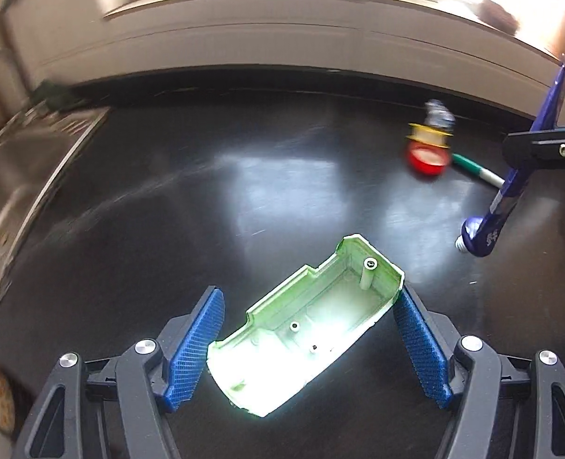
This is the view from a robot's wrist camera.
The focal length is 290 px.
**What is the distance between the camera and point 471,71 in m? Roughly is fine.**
0.33

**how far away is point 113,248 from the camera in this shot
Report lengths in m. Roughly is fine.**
0.27

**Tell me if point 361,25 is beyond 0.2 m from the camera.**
Yes.

